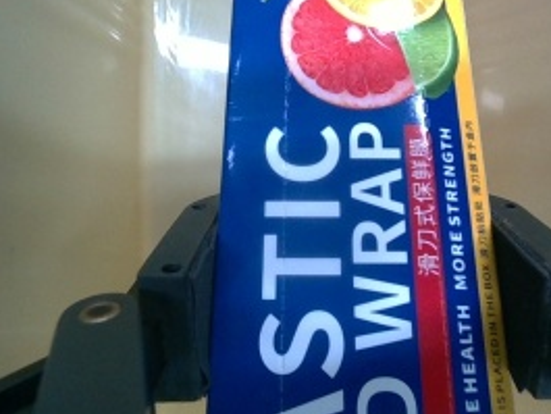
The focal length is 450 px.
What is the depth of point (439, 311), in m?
0.080
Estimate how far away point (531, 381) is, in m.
0.076
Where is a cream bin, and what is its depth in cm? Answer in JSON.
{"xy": [42, 144], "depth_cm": 12.0}
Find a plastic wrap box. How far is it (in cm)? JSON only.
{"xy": [344, 219], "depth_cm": 8.3}
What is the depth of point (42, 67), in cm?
11.9
